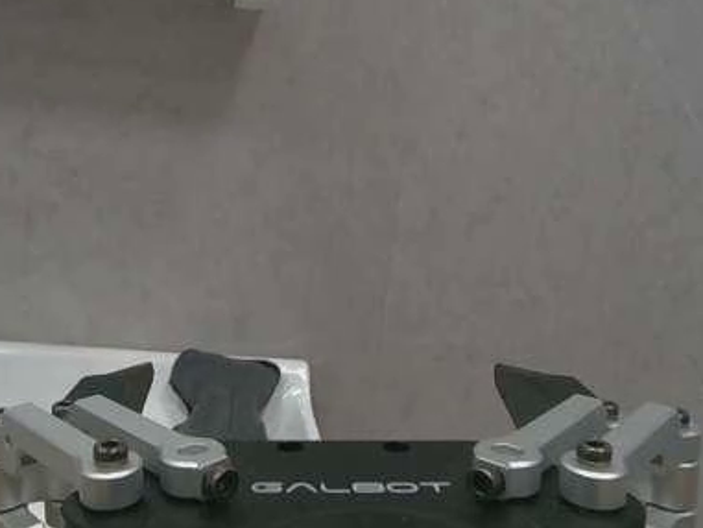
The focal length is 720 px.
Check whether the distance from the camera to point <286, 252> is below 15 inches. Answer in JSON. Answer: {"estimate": false}
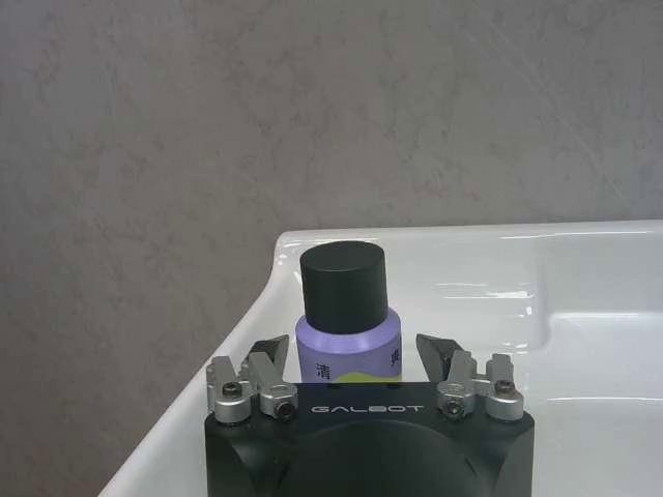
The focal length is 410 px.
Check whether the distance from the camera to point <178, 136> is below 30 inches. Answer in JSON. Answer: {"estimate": true}
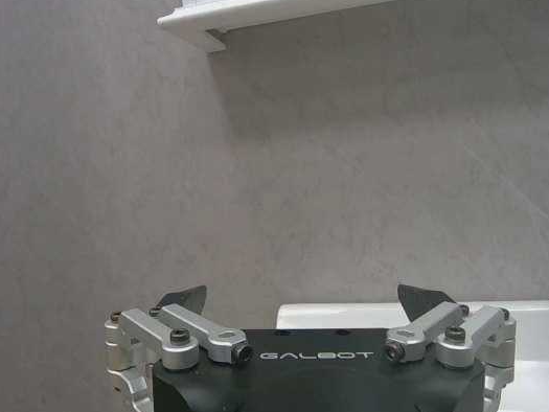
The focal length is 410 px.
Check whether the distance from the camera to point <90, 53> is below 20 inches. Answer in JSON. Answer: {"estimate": false}
